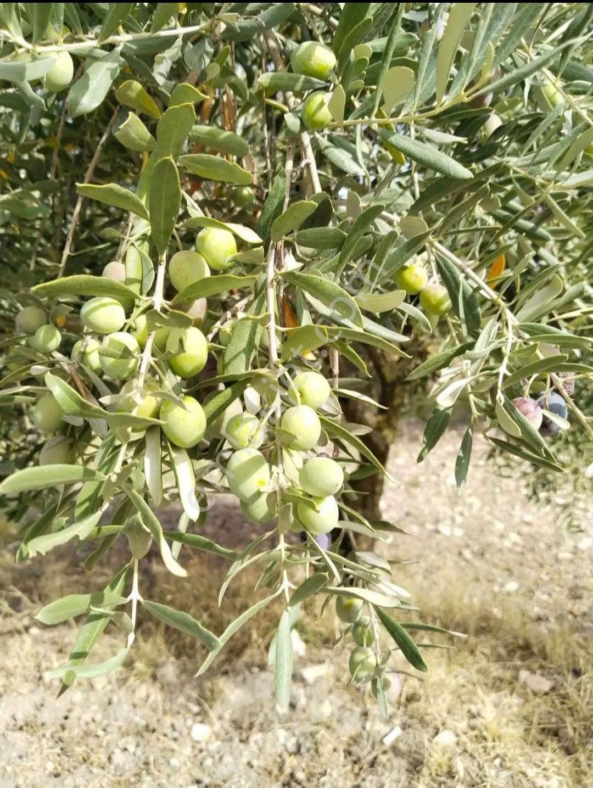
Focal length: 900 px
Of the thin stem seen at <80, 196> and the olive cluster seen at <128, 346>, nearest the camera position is the olive cluster.
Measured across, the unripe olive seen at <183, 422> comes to 2 cm.
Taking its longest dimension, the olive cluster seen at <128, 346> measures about 14 cm.
